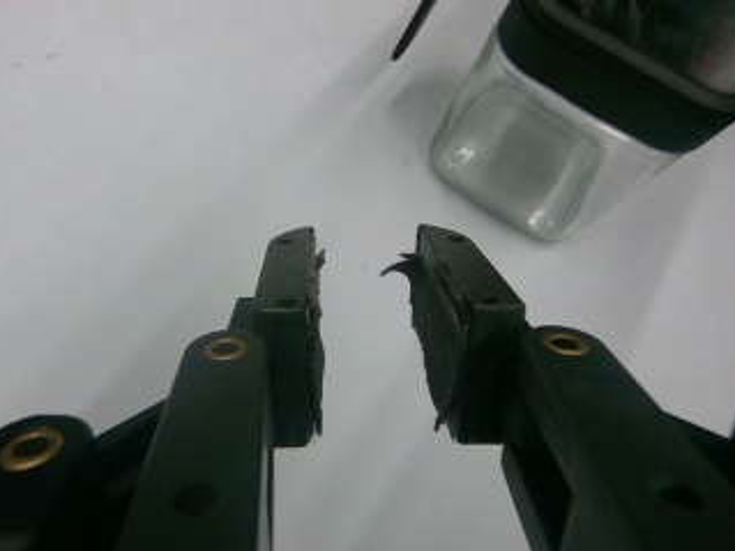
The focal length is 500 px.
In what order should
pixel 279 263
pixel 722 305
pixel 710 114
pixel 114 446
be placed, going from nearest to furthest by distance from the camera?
1. pixel 114 446
2. pixel 279 263
3. pixel 710 114
4. pixel 722 305

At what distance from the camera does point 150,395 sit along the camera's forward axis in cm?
15.8

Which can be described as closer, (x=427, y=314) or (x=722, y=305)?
(x=427, y=314)

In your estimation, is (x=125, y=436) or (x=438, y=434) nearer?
(x=125, y=436)

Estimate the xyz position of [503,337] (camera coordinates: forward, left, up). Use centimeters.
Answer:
(8.2, -2.2, -1.0)

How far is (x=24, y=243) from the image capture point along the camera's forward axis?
16.7 centimetres

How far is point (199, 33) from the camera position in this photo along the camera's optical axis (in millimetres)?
217

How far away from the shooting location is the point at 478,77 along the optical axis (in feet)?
0.574

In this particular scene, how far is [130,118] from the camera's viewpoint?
0.194 metres

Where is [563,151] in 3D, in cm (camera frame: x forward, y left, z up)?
(17.6, -6.7, 4.3)

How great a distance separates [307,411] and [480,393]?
0.029m

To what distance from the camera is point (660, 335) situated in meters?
0.211

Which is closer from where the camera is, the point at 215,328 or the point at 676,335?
the point at 215,328

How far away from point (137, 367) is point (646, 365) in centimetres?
19.1

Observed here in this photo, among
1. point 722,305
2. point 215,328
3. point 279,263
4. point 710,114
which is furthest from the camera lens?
point 722,305

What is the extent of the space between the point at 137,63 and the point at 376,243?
127 mm

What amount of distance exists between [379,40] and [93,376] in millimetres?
192

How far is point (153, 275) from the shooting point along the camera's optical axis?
6.81 inches

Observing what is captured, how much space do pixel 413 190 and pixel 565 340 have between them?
5.55 inches

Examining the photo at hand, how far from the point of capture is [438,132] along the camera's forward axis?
0.709 ft

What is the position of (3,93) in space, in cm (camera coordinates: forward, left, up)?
(18.6, 14.3, 7.2)

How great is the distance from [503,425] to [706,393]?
0.165m

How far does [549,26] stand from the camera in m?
0.140
